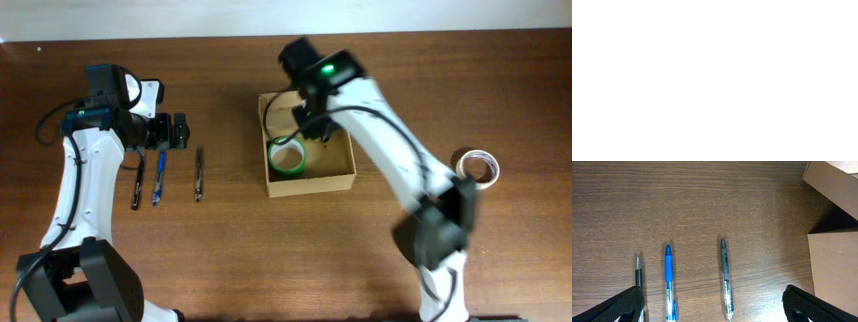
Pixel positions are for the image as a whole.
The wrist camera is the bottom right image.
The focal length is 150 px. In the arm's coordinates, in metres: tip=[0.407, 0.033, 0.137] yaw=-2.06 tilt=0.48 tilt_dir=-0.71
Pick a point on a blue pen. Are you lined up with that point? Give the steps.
Blue pen: at (669, 279)
Where the gripper would land: (704, 262)
Offset right in the picture ≈ -0.055 m
Offset up in the picture ≈ -0.024 m
Picture right, in the arm's axes = (cos(yaw), sin(yaw)) = (cos(-2.06), sin(-2.06)) = (-0.470, -0.883)
Picture up, in the arm's axes = (-sin(yaw), cos(yaw)) = (0.883, -0.470)
Move = offset right · picture right + offset up · picture up = -0.055 · (-0.470, -0.883) + (-0.024) · (0.883, -0.470) = (0.005, 0.060) m
Goal = tip + move = (0.407, 0.033) + (0.005, 0.060) = (0.412, 0.093) m
Distance to move = √(0.005² + 0.060²) = 0.060 m
Lined up (within 0.02 m)? 0.060 ≥ 0.02, so no
